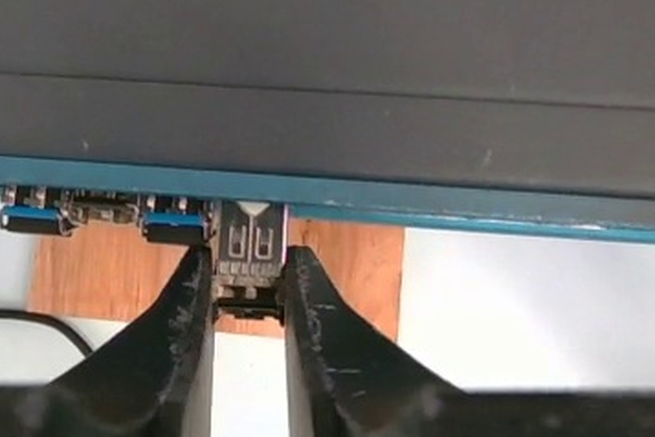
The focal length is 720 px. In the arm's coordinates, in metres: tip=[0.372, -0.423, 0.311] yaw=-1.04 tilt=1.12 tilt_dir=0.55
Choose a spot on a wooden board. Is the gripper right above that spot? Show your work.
Wooden board: at (98, 272)
Going straight down, the gripper lands at: (252, 261)
Error right in the image ≈ -0.105 m
Error up in the image ≈ 0.027 m
Image right, in the arm's axes = (cos(yaw), sin(yaw)) = (cos(-1.04), sin(-1.04)) = (0.506, -0.862)
Image up, in the arm's axes = (-sin(yaw), cos(yaw)) = (0.862, 0.506)
Move = error right × image right + error up × image up = -0.105 × (0.506, -0.862) + 0.027 × (0.862, 0.506) = (-0.030, 0.104) m
Goal = tip + move = (0.372, -0.423) + (-0.030, 0.104) = (0.342, -0.319) m
Distance to move = √((-0.030)² + 0.104²) = 0.108 m
Lined up (within 0.02 m)? 0.108 ≥ 0.02, so no
